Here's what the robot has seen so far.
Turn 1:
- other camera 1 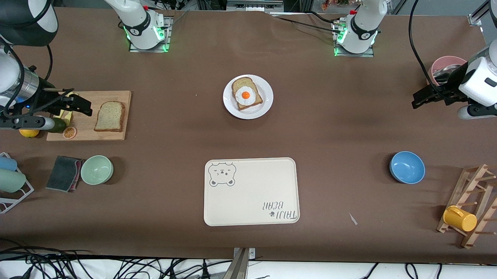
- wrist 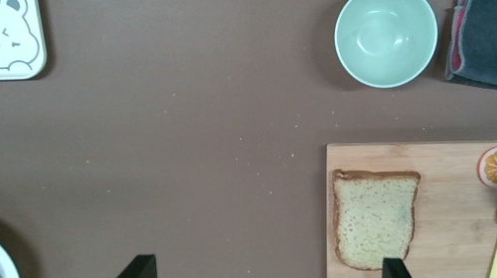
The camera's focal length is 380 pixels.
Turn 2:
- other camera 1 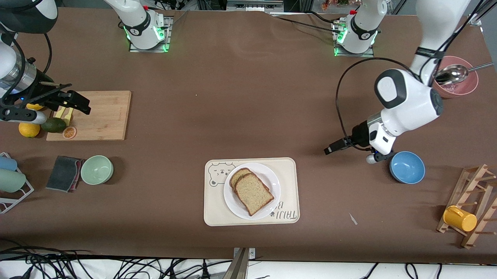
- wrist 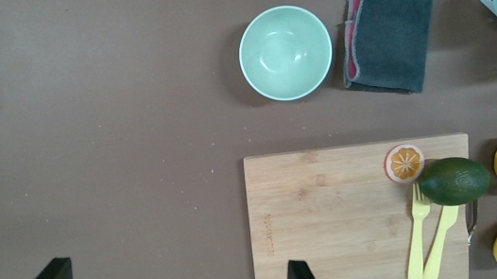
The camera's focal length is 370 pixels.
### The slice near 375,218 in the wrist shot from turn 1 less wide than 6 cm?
no

